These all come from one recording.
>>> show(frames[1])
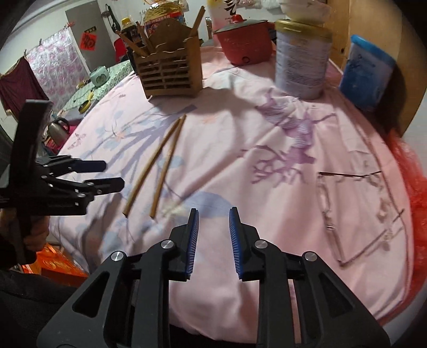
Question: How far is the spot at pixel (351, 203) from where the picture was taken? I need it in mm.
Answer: Approximately 164 mm.

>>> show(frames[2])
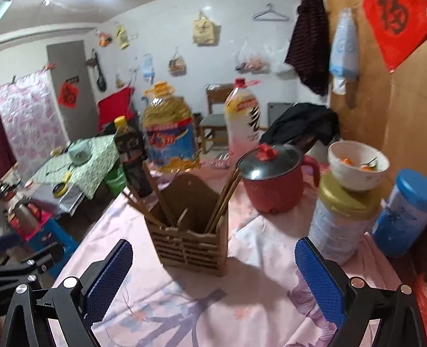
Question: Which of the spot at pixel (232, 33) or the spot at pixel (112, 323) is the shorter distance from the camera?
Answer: The spot at pixel (112, 323).

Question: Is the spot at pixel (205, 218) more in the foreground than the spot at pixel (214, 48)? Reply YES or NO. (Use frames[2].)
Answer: YES.

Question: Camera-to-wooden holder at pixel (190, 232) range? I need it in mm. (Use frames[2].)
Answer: Approximately 328 mm.

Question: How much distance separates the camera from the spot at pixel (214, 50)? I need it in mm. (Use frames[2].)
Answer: Approximately 2157 mm.

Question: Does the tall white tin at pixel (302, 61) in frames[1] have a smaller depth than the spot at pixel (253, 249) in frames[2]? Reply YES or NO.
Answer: YES.

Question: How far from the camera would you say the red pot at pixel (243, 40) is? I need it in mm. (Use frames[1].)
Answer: Approximately 331 mm.

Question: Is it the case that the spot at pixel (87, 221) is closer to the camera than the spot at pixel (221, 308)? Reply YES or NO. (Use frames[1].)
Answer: NO.

